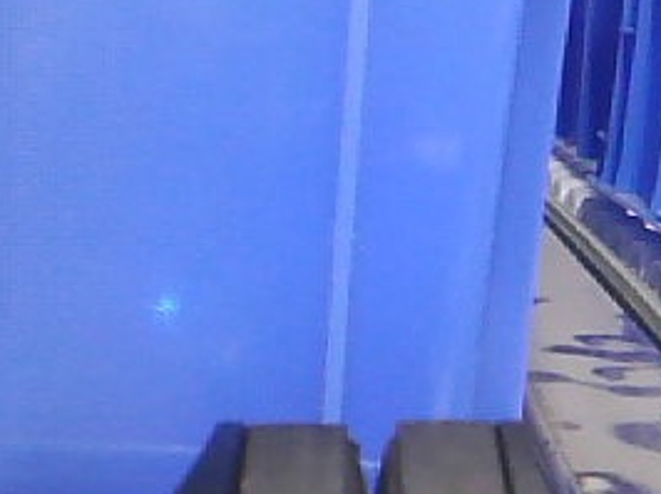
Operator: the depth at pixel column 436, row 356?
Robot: 0.218 metres
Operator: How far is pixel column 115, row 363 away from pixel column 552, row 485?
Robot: 0.111 metres
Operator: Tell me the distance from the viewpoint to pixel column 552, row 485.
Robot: 0.274 metres
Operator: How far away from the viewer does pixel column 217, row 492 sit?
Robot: 0.100 metres
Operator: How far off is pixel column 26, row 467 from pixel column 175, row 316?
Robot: 0.037 metres
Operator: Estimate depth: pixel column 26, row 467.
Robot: 0.216 metres
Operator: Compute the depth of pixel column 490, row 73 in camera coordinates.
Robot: 0.203 metres
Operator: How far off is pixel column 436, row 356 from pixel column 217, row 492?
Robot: 0.121 metres
